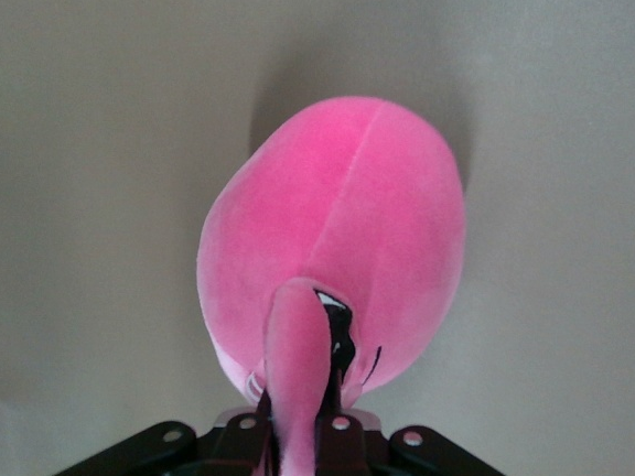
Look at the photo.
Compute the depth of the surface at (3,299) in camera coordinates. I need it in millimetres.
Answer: 453 mm.
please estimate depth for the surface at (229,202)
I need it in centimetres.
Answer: 18.8 cm.
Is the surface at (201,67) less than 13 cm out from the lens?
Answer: No.
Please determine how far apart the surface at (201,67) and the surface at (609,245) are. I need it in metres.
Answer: 0.284 m.
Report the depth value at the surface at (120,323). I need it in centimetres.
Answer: 41.1 cm.
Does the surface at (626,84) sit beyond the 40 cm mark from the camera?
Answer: No.
